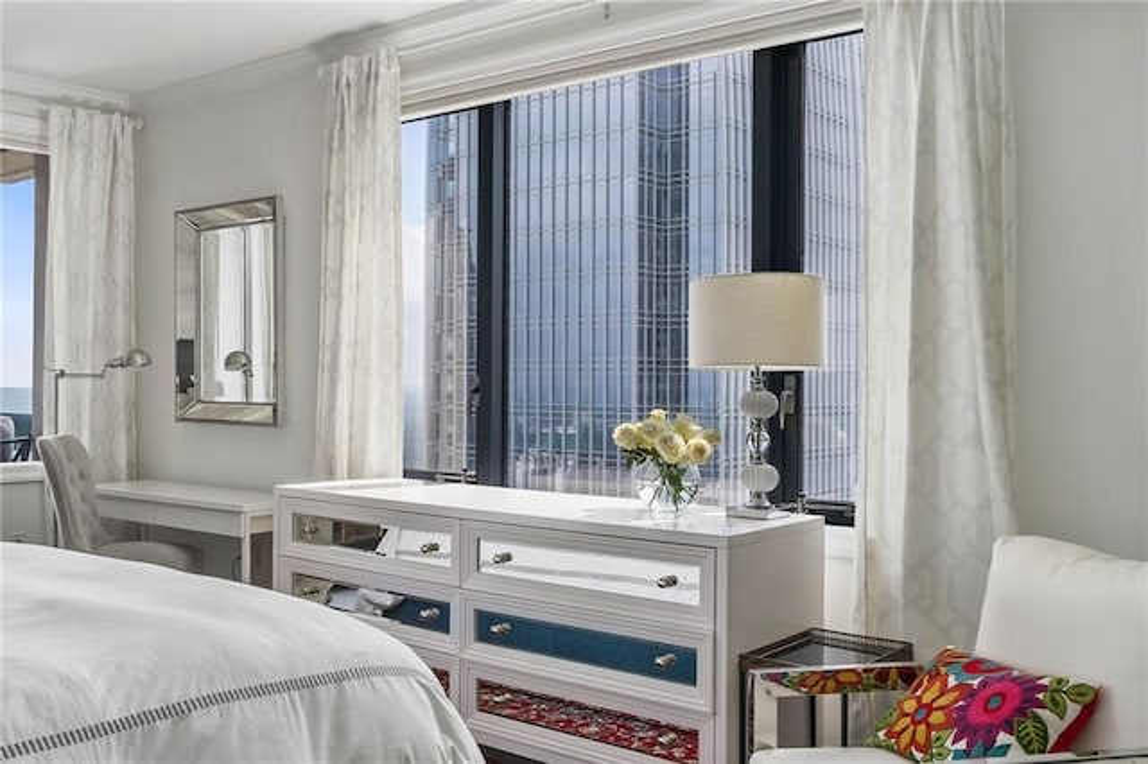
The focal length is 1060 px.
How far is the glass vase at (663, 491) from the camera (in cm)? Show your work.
Opposite edges: (631, 484), (700, 484)
Real size ≈ 20.0 cm
Apparent size = 700 − 631 = 69 px
Distance from the camera = focal length × real size / apparent size = 1060 × 20.0 / 69 = 307.2 cm
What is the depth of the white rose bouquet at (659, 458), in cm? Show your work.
Opposite edges: (612, 437), (720, 437)
Real size ≈ 31.3 cm
Apparent size = 720 − 612 = 108 px
Distance from the camera = focal length × real size / apparent size = 1060 × 31.3 / 108 = 307.2 cm
